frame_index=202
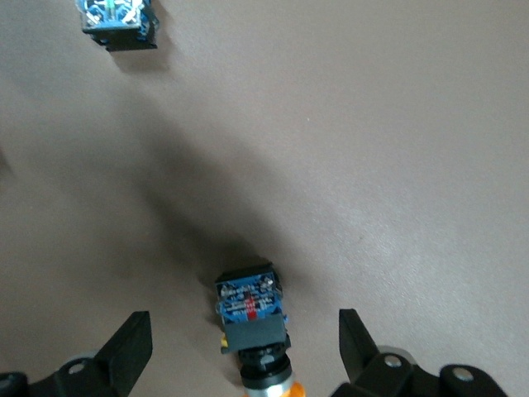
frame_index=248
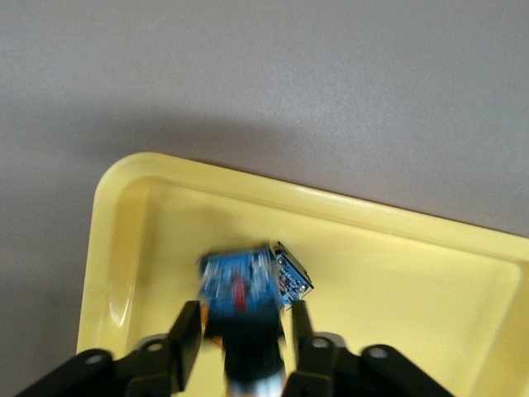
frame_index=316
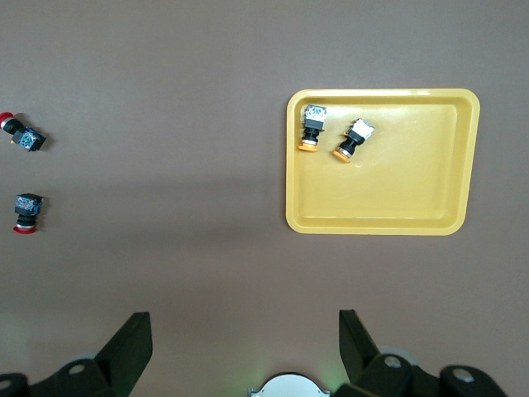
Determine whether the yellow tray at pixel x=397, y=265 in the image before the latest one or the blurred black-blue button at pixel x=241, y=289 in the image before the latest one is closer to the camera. That's the blurred black-blue button.
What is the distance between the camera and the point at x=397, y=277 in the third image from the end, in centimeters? Maybe 19.9 cm.
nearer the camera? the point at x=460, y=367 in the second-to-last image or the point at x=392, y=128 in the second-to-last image The point at x=392, y=128 in the second-to-last image, I think.
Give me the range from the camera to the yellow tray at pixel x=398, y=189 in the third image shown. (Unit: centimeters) Its depth is about 61.4 cm.
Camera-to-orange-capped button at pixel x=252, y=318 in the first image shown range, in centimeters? The orange-capped button at pixel x=252, y=318 in the first image shown sits about 17.3 cm away.
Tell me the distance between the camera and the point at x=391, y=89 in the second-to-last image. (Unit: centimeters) The camera is 21.0 cm from the point at x=391, y=89 in the second-to-last image.
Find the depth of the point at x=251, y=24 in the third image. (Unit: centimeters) The point at x=251, y=24 in the third image sits about 56.4 cm away.
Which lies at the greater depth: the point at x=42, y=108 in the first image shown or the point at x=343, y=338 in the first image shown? I think the point at x=42, y=108 in the first image shown.
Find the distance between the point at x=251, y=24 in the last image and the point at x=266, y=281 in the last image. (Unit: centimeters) 49.5 cm or so.
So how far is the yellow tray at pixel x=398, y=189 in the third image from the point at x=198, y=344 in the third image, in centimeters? Best guess: 53.9 cm.
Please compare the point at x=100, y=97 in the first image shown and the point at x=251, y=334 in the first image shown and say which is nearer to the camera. It looks like the point at x=251, y=334 in the first image shown is nearer.
